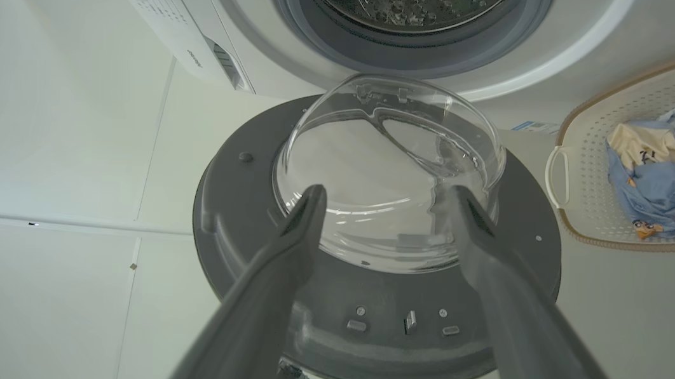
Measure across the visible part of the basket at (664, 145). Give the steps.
Physical size ≈ 22.6 cm
Opposite edges: (664, 66), (664, 251)
Apparent size = 251 − 66 = 185 px
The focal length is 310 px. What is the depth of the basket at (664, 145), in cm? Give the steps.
Depth = focal length × physical size ÷ apparent size = 310 × 22.6 ÷ 185 = 37.9 cm
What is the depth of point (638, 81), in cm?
38.4
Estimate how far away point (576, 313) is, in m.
0.624
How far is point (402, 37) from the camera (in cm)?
51.3
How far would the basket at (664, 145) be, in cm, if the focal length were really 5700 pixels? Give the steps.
Depth = focal length × physical size ÷ apparent size = 5700 × 22.6 ÷ 185 = 696.3 cm
